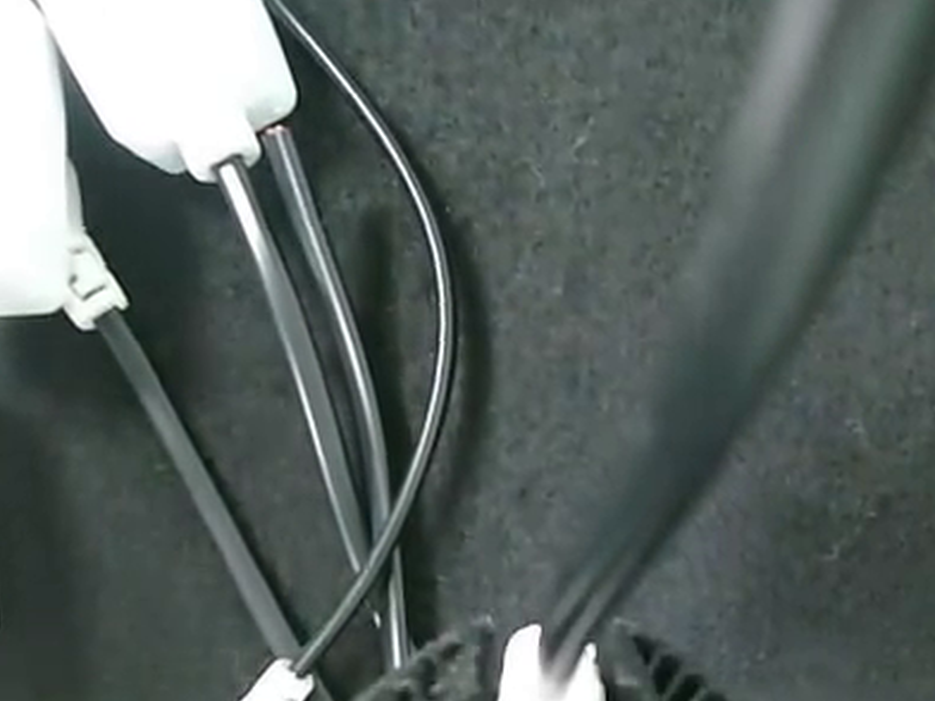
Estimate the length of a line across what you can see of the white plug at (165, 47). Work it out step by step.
True span: about 3.0 cm
Opposite edges: (82, 86), (262, 3)
Apparent span = sqrt((262 - 82)^2 + (86 - 3)^2) = 198 px
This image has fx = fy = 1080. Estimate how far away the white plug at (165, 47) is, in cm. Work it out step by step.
Depth = focal length * true span / apparent span = 1080 * 3.0 / 198 = 16.4 cm
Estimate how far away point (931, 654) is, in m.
0.172
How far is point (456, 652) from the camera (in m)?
0.124
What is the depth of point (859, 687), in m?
0.173
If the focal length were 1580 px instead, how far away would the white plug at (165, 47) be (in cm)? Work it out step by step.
Depth = focal length * true span / apparent span = 1580 * 3.0 / 198 = 23.9 cm
